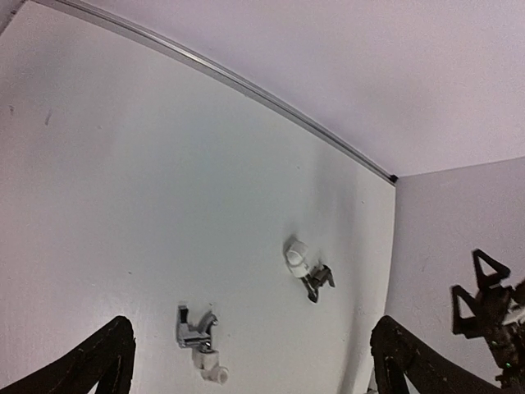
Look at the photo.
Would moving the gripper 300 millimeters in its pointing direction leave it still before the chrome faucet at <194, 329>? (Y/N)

N

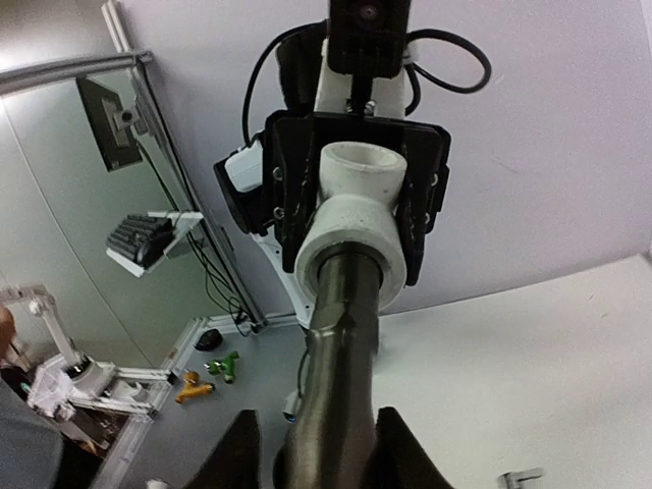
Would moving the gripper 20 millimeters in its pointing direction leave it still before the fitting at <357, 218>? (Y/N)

Y

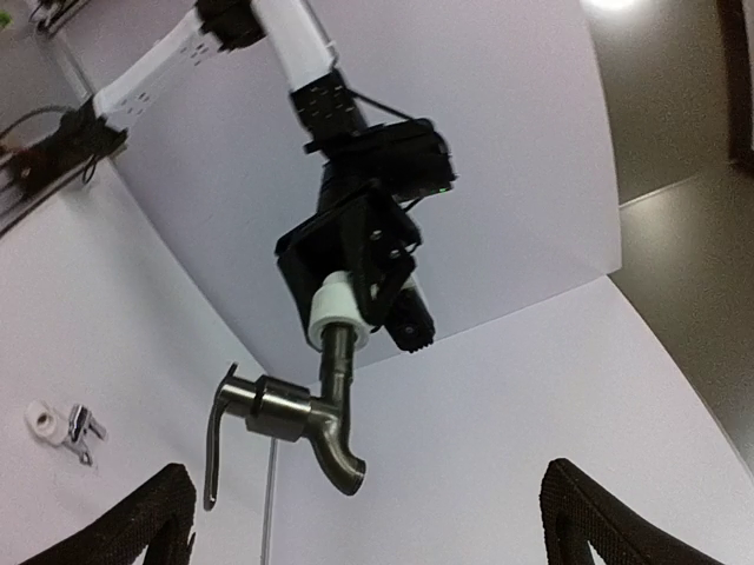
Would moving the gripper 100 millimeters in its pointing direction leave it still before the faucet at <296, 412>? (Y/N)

N

